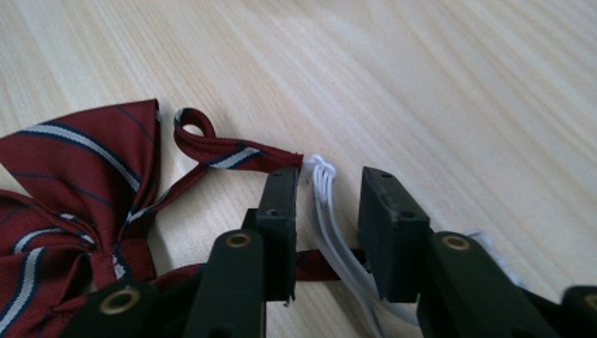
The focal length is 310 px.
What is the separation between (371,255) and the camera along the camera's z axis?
0.084 metres

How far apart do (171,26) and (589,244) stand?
0.191 m

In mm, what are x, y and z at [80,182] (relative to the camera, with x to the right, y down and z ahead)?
(-77, 5, 108)

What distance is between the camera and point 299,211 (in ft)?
0.379

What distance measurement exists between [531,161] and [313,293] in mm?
96

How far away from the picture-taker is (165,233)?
0.118 meters

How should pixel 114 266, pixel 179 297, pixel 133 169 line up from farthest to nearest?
pixel 133 169 > pixel 114 266 > pixel 179 297

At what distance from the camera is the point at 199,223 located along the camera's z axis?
0.388 feet

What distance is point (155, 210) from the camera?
11.4 cm

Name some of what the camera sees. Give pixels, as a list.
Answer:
- dark red striped bow tie (78, 169)

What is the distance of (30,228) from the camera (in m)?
0.113

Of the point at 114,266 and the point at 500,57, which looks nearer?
the point at 114,266

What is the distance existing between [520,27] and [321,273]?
0.134m

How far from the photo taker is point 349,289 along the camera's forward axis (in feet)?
0.348

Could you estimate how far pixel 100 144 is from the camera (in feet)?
0.382

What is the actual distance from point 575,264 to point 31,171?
0.196 m

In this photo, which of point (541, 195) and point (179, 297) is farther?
point (541, 195)

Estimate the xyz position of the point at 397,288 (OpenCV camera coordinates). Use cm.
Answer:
(2.4, 2.8, 7.2)
